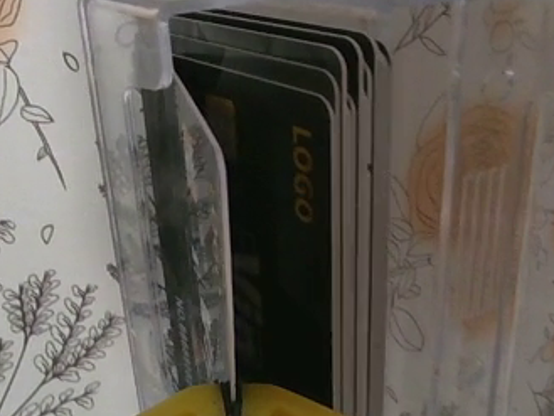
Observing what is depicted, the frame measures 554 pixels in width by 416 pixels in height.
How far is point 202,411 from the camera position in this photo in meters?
0.083

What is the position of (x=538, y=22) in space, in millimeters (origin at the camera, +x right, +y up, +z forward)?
(68, 48, 174)

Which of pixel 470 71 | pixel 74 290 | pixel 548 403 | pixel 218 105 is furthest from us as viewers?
pixel 548 403

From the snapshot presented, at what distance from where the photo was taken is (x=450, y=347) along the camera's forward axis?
21.0 cm

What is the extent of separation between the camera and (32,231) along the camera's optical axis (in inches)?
5.18

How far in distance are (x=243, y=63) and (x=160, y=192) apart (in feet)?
0.103

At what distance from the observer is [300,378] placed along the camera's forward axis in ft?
0.364

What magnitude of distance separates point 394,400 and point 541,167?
8.2 cm

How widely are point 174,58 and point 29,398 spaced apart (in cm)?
8.6

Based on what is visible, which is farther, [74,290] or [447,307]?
[447,307]

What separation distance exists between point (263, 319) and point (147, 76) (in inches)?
1.79

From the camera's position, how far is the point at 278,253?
10.6 cm

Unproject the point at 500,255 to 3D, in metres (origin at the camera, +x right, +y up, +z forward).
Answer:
(0.067, -0.014, 0.203)

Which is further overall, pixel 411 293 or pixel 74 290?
pixel 411 293

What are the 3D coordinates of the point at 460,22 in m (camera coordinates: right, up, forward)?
(0.045, 0.046, 0.164)

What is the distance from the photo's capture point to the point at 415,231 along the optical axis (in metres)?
0.184

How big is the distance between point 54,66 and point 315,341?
7.0cm

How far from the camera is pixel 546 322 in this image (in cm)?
22.5

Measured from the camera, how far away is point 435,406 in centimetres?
21.8

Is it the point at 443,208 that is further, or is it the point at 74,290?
the point at 443,208

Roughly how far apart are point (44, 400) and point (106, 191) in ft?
0.170

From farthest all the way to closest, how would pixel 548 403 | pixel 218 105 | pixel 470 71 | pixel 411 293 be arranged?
pixel 548 403 > pixel 411 293 > pixel 470 71 > pixel 218 105

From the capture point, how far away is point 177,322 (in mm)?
130
